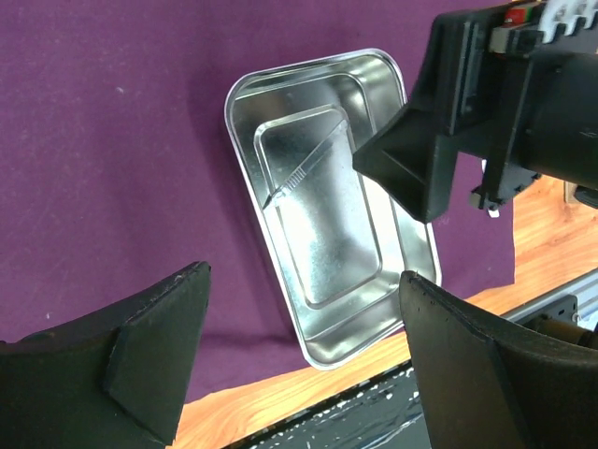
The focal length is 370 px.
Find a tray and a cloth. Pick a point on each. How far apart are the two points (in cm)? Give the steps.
Tray: at (341, 242), depth ≈ 34.8 cm
Cloth: at (123, 189), depth ≈ 25.6 cm
Offset in the image plane ≈ 16.8 cm
Depth offset = 34.8 − 25.6 = 9.2 cm
Total distance = √(offset in the image plane² + depth offset²) = √(16.8² + 9.2²) = 19.2 cm
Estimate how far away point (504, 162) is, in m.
0.170
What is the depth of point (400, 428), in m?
0.417
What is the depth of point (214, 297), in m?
0.295
